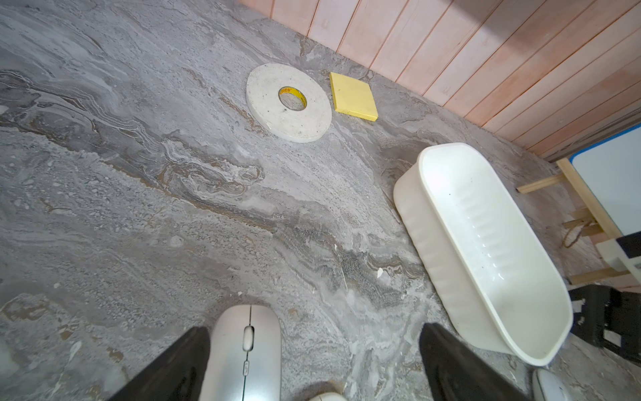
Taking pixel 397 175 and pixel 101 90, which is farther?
pixel 397 175

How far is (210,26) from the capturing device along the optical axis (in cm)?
31.9

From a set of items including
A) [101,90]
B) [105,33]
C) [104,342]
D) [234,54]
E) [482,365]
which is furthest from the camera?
[234,54]

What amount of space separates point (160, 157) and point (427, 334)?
0.255 meters

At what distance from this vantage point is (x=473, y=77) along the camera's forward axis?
46.5 cm

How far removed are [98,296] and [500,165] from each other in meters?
0.671

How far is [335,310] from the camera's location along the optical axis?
227 millimetres

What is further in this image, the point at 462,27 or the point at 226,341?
the point at 462,27

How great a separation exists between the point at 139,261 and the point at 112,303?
0.031 m

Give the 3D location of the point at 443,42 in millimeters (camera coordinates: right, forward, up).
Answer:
(238, 414, 280)

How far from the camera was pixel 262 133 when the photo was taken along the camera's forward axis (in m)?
0.281

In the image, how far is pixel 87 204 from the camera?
0.604ft

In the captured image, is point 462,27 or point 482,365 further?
point 462,27

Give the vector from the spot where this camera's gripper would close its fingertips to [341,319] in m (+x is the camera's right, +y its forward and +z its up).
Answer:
(0.027, 0.131, -0.057)

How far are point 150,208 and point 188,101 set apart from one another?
0.127 m

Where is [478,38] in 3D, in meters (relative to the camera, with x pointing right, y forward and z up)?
(0.297, 0.407, 0.283)

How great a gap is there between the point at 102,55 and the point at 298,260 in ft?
0.956

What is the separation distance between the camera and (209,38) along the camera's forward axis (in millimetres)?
309

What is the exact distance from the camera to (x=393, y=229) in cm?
29.9

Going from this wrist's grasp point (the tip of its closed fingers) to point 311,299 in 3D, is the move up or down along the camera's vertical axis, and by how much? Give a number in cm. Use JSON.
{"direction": "down", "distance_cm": 3.7}

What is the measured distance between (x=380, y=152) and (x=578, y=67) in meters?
0.463

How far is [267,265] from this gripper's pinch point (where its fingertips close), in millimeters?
133

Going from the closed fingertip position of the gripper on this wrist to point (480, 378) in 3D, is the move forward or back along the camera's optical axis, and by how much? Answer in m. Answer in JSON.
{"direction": "back", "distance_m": 0.032}

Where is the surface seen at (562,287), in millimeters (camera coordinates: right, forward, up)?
(309, 279, -96)

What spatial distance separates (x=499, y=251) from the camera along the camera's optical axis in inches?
13.46

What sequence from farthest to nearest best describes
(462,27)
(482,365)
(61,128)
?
(462,27) > (61,128) > (482,365)

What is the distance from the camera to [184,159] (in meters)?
0.230
